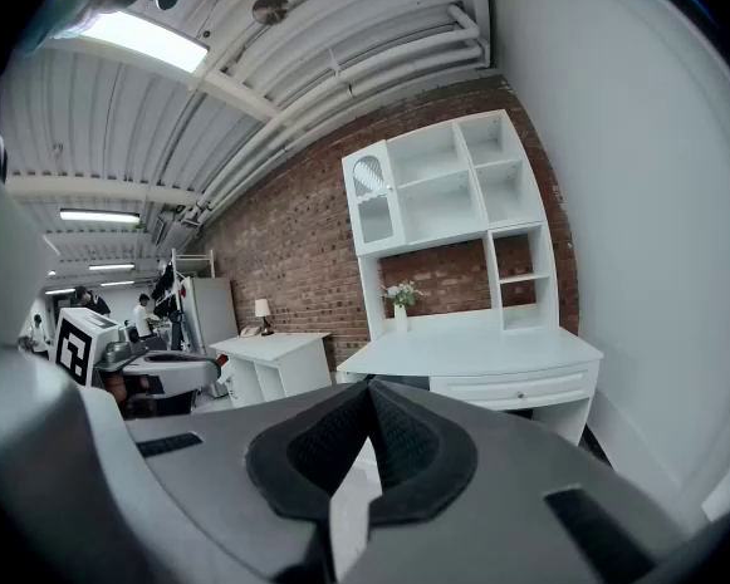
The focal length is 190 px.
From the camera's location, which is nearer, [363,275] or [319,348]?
[363,275]

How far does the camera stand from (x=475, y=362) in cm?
61.9

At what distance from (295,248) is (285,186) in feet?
2.36

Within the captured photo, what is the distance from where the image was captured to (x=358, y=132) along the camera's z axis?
1.38 m

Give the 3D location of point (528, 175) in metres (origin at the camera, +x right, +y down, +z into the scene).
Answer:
(0.825, -0.589, 0.681)

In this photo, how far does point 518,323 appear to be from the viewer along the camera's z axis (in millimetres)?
856

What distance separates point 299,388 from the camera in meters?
1.28

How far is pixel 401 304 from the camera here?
3.780 ft

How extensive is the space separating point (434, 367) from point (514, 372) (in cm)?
28.4

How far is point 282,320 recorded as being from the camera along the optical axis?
1.96m

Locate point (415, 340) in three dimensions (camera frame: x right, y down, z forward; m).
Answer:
(0.274, 0.269, 1.000)

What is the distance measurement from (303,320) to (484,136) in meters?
2.08

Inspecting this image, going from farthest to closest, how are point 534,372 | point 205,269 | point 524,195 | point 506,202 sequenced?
point 205,269
point 506,202
point 524,195
point 534,372

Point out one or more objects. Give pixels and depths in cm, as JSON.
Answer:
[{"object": "desk", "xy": [475, 353], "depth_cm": 68.6}]

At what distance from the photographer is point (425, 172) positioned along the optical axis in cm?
111.5

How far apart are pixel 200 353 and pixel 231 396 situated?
2.318 ft

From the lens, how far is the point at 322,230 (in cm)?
161.2

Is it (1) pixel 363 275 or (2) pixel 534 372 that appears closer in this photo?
(2) pixel 534 372
